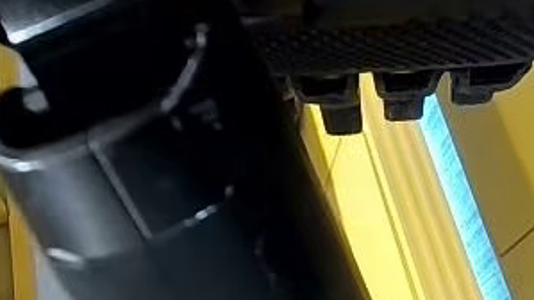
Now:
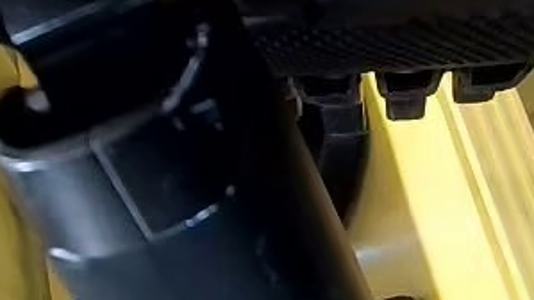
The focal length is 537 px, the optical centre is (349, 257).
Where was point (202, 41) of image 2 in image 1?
on the gripper
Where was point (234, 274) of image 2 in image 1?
on the gripper
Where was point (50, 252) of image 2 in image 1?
on the gripper
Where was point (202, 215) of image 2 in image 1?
on the gripper
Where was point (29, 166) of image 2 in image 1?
on the gripper
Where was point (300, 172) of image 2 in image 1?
on the gripper
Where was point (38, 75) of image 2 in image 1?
on the gripper
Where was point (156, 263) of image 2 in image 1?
on the gripper
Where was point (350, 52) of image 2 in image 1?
on the gripper
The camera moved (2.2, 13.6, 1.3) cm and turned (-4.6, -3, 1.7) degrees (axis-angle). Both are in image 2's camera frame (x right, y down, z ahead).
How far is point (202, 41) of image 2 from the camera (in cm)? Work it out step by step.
In image 1: it moves with the camera, so can't triangulate
Depth by eye ≈ 4.9 cm
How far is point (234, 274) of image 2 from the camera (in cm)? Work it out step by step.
In image 1: it moves with the camera, so can't triangulate
Depth by eye ≈ 5.5 cm
